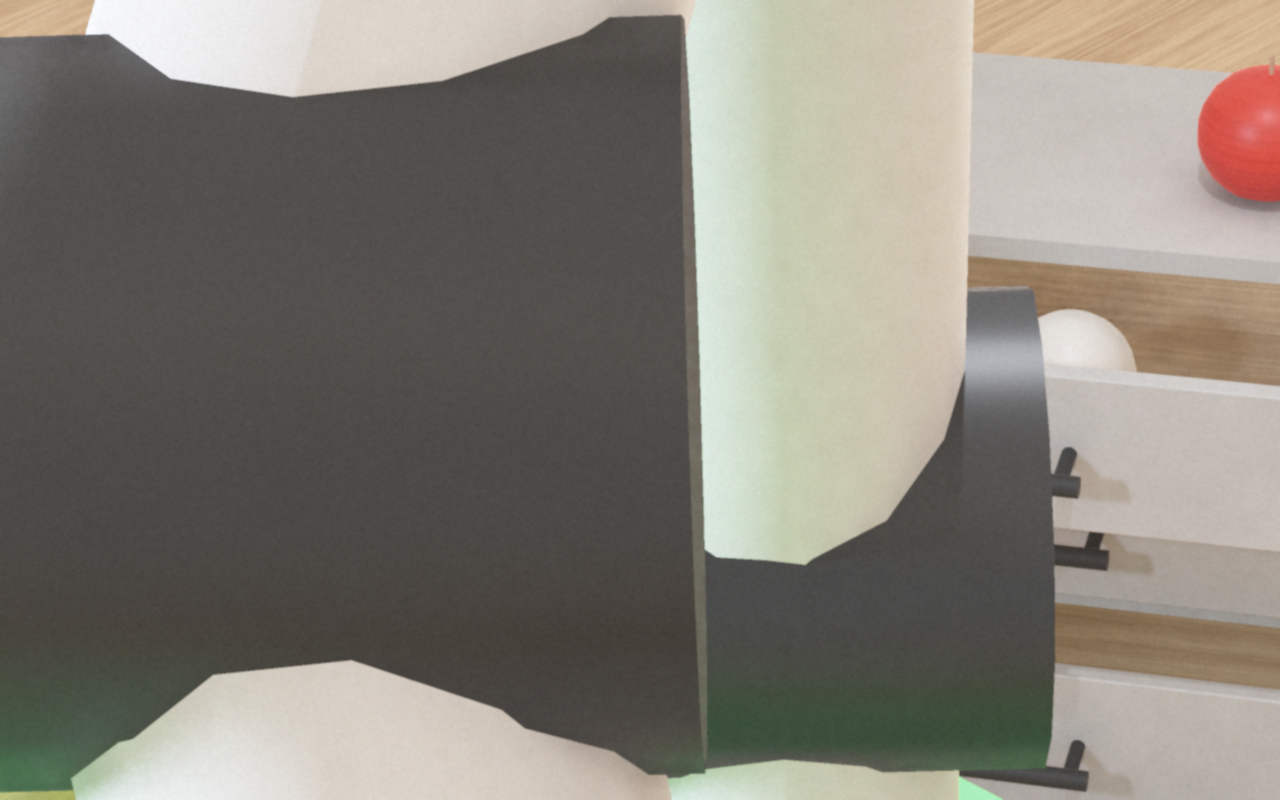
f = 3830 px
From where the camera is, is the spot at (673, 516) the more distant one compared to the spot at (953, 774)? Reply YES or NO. NO
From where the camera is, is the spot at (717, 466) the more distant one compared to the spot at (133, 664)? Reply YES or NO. YES
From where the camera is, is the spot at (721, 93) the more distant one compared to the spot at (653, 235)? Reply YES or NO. YES
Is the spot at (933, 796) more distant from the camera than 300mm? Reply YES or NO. YES
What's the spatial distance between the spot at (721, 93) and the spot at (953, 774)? 168mm
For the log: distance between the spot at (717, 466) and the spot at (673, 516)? 217mm
